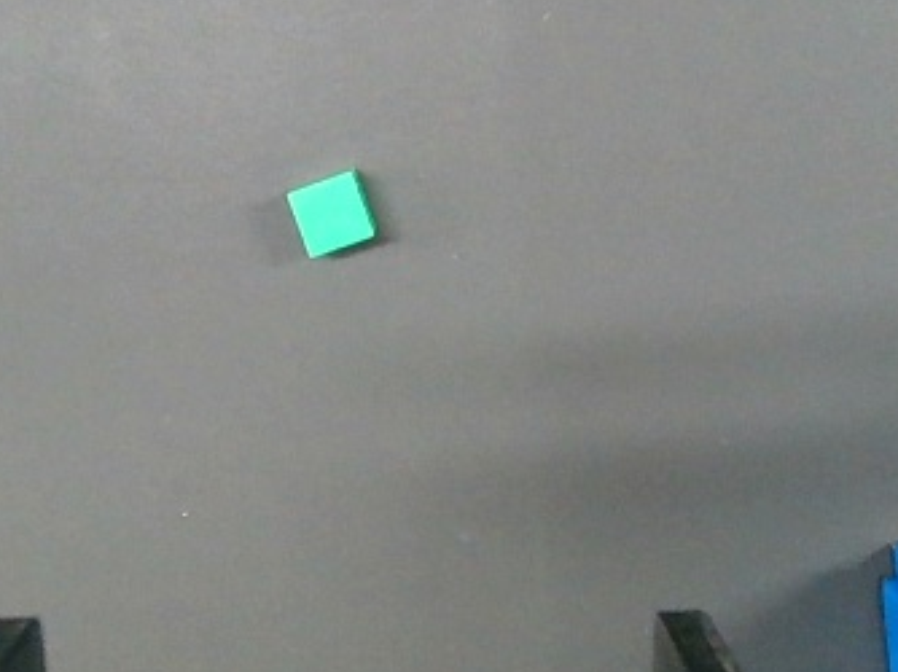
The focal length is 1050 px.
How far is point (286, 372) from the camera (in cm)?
58.0
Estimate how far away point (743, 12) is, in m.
0.547
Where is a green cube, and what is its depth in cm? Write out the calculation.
Position in the image: (332, 211)
Opposite edges: (322, 182), (344, 248)
Size in pixels = sqrt((344 - 322)^2 + (248 - 182)^2) = 70 px
Real size ≈ 3.6 cm
Distance from the camera = focal length * real size / size in pixels = 1050 * 3.6 / 70 = 54.0 cm
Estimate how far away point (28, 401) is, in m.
0.582
